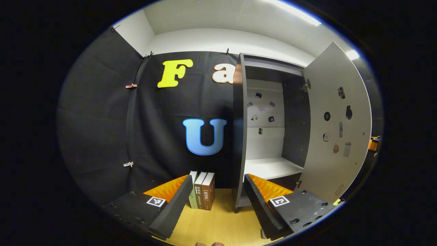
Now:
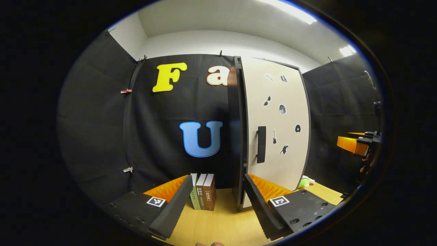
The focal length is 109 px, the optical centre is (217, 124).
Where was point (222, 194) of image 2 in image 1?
[220, 193]
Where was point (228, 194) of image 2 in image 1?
[227, 193]
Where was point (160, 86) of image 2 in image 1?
[165, 82]
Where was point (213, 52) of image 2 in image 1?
[220, 50]
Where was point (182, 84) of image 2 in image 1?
[187, 81]
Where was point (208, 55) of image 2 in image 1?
[214, 53]
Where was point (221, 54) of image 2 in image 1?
[228, 52]
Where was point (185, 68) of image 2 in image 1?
[191, 65]
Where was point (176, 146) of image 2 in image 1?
[178, 143]
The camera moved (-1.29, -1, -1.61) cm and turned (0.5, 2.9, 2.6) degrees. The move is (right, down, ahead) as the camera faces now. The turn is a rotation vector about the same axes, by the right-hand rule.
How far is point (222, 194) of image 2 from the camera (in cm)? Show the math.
Same point in image 1: (220, 193)
Lens distortion: too large to triangulate
Depth by eye ≈ 69.6 cm
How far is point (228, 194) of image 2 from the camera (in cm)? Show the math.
Same point in image 1: (227, 193)
Lens distortion: too large to triangulate
Depth by eye ≈ 69.3 cm
